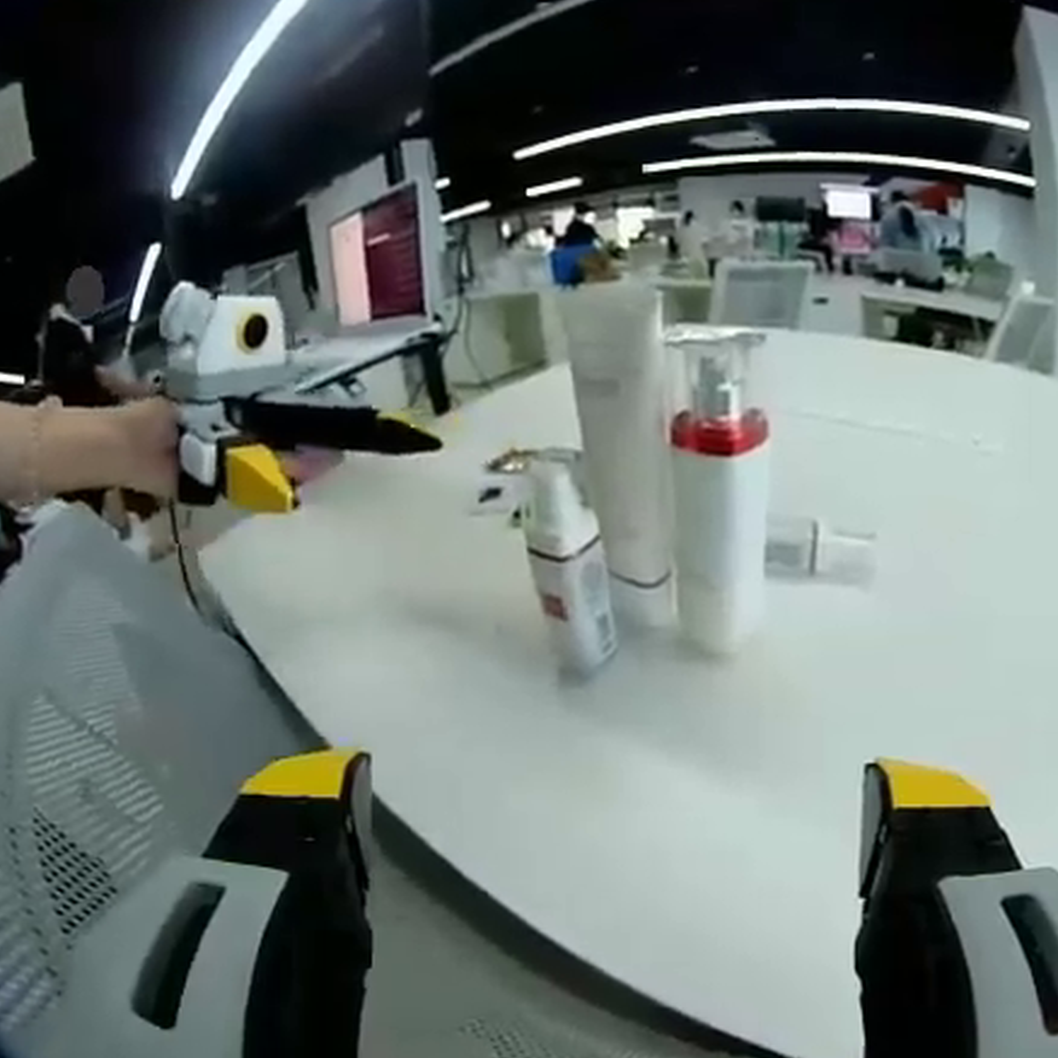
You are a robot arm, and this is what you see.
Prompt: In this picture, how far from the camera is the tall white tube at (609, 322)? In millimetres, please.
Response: I'd estimate 219 mm.

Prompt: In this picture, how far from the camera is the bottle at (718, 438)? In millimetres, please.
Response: I'd estimate 208 mm.

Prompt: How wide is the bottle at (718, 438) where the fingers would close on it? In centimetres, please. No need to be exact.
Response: Close to 4 cm.

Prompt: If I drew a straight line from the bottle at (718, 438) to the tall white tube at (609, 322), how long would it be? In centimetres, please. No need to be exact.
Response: 7 cm

